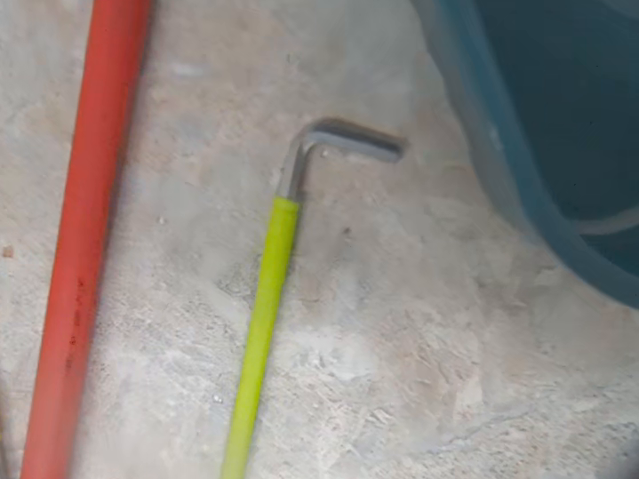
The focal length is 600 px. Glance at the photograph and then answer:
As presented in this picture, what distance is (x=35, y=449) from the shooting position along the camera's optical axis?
0.581 feet

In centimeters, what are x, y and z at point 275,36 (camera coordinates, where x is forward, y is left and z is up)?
(18.1, 1.2, 5.2)

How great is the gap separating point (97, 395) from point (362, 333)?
0.280 feet

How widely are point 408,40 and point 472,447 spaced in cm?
11.8

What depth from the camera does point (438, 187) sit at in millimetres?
183

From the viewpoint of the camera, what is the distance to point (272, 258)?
181 mm

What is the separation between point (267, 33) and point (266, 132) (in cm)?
2.5

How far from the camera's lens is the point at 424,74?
18.1 centimetres

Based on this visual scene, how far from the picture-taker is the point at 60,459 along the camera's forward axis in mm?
181

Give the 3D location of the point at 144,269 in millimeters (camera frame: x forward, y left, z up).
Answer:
(186, 53, -10)

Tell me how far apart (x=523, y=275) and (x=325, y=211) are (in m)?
0.06

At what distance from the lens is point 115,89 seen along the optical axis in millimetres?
174

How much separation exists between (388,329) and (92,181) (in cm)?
9.4

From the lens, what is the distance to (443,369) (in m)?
0.18

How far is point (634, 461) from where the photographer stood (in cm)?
18.6

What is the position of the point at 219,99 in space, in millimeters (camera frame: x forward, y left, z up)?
(182, 28, 36)

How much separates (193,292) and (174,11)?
74mm

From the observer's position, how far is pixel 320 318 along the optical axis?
0.18 meters
